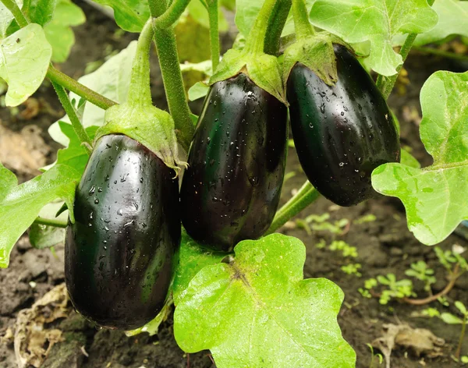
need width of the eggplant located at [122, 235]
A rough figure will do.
8 cm.
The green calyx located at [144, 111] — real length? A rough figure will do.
12 cm.
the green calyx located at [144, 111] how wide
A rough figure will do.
5 cm.
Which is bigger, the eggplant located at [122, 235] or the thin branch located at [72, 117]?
The eggplant.
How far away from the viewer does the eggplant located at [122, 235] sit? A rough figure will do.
64 cm.
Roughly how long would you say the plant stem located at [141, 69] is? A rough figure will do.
7 cm.
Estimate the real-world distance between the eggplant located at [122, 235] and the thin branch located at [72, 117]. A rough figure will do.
14 cm.
